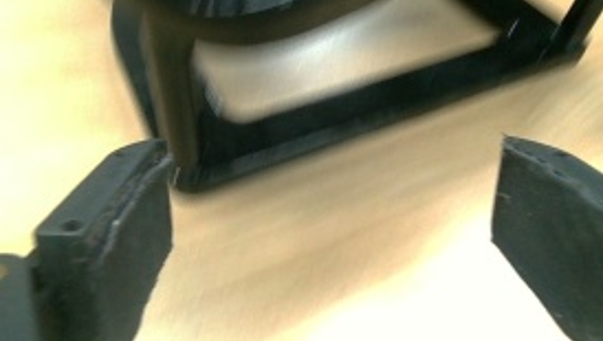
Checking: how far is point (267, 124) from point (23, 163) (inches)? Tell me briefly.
approx 4.6 inches

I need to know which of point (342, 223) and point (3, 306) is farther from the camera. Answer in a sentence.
Point (342, 223) is further away.

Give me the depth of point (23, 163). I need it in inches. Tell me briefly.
8.7 inches or so.

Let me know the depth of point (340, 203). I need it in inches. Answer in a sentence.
It's 8.8 inches away.

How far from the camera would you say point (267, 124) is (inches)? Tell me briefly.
Maybe 9.2 inches.

